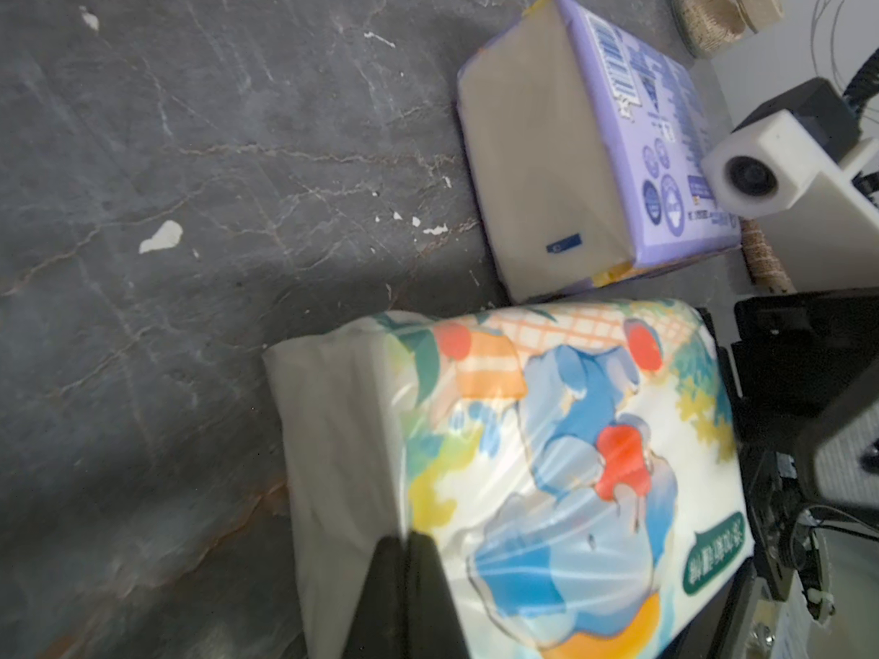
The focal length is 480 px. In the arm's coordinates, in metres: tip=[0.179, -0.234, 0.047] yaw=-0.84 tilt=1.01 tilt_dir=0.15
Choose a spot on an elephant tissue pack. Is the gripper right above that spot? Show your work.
Elephant tissue pack: at (528, 434)
Where the gripper would land: (308, 530)
Error right in the picture ≈ 0.026 m
Error up in the picture ≈ 0.021 m
Picture right, in the arm's axes = (cos(yaw), sin(yaw)) = (cos(-0.84), sin(-0.84)) = (0.667, -0.745)
Picture up, in the arm's axes = (-sin(yaw), cos(yaw)) = (0.745, 0.667)
Move = error right · picture right + error up · picture up = 0.026 · (0.667, -0.745) + 0.021 · (0.745, 0.667) = (0.033, -0.005) m
Goal = tip + move = (0.179, -0.234) + (0.033, -0.005) = (0.212, -0.239) m
Distance to move = √(0.033² + (-0.005)²) = 0.033 m
Lined up (within 0.02 m)? 0.033 ≥ 0.02, so no
